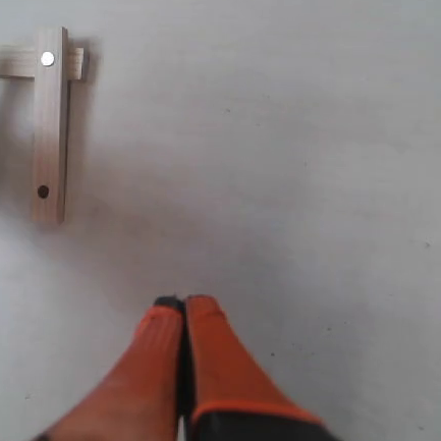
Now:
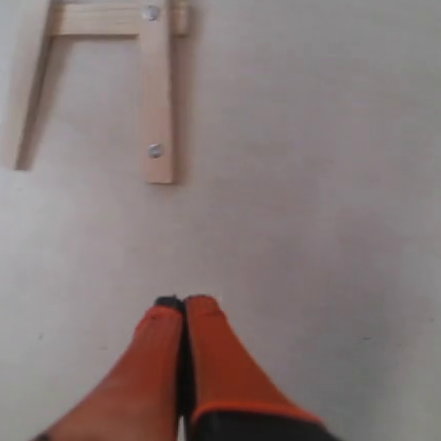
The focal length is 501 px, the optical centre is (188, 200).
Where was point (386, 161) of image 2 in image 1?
[270, 184]
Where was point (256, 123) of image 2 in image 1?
[150, 160]
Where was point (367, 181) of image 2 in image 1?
[255, 205]
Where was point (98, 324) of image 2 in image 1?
[19, 374]
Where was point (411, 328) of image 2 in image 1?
[310, 341]
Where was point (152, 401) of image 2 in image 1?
on the gripper
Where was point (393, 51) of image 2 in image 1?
[265, 81]
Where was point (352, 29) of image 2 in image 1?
[227, 63]
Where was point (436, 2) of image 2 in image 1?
[297, 32]
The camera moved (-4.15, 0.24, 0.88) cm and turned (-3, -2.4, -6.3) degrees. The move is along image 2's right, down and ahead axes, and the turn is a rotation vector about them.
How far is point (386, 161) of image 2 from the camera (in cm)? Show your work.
In image 1: (270, 184)
Lens distortion: small
Corrected for the turn = (270, 184) rotated by (3, 2.4, 6.3) degrees = (295, 168)
Parallax in x = 295 - 386 = -91 px
Pixels from centre = 295 - 188 = 107 px
Depth = (focal length * move right - pixels from centre * move ahead) / parallax = (501 * (-4.15) - 107 * 0.88) / (-91) = (-2079.15 - 94.16) / (-91) = -2173.31 / (-91) = 23.9 cm
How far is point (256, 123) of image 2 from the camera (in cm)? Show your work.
In image 1: (150, 160)
Lens distortion: small
Corrected for the turn = (150, 160) rotated by (3, 2.4, 6.3) degrees = (177, 131)
Parallax in x = 177 - 256 = -79 px
Pixels from centre = 177 - 188 = -11 px
Depth = (focal length * move right - pixels from centre * move ahead) / parallax = (501 * (-4.15) - (-11) * 0.88) / (-79) = (-2079.15 - (-9.68)) / (-79) = -2069.47 / (-79) = 26.2 cm
